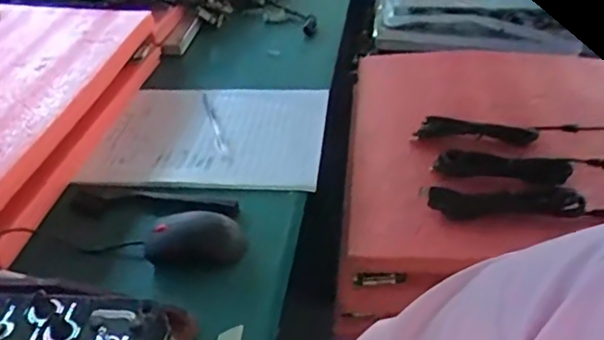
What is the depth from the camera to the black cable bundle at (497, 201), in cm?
60.0
